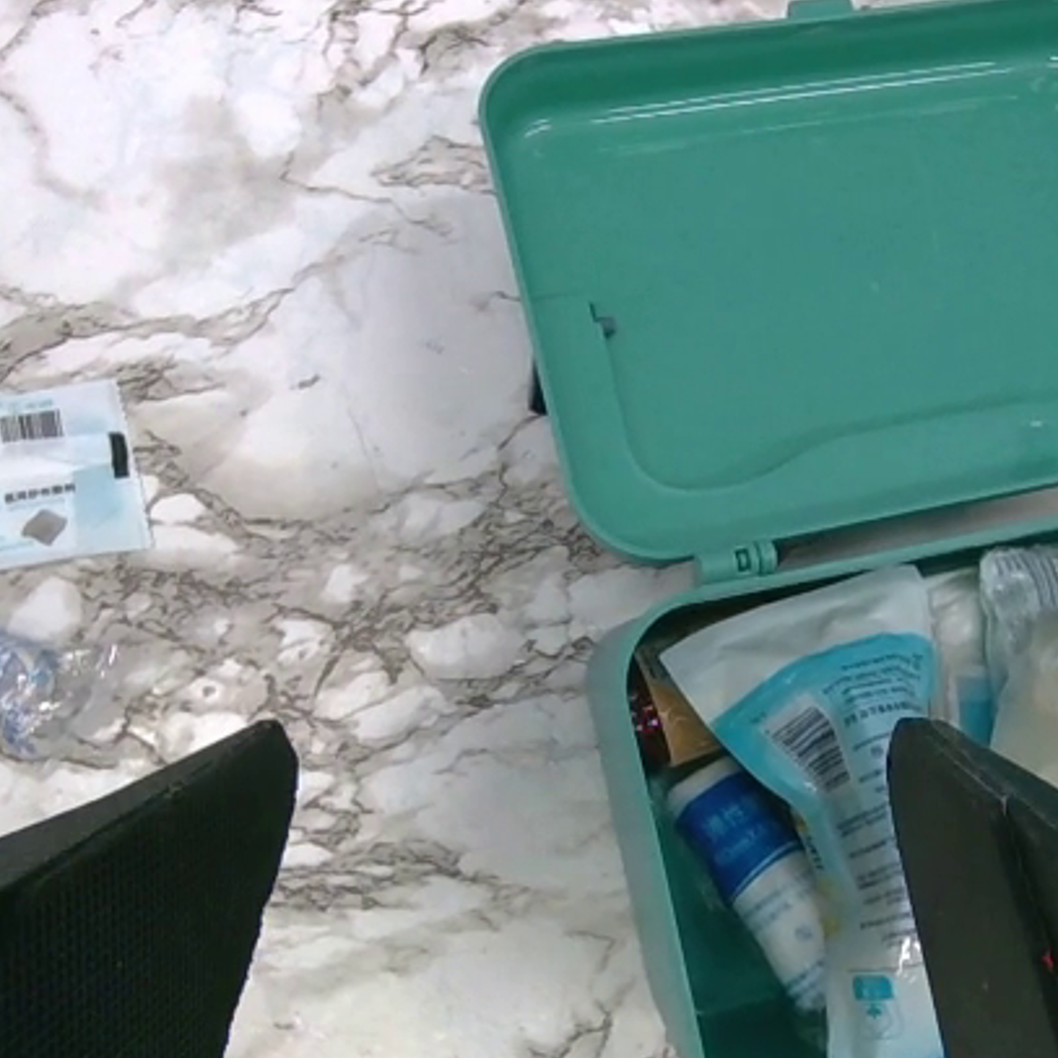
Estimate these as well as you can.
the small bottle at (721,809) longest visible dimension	7 centimetres
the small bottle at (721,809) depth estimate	34 centimetres
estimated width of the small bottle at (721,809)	3 centimetres
